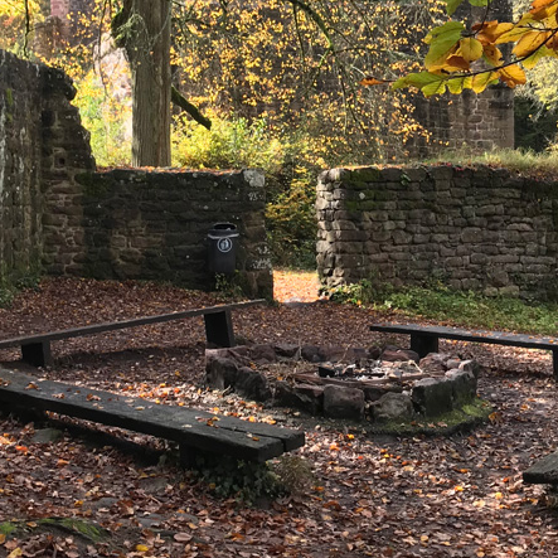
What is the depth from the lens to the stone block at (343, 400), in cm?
559.0
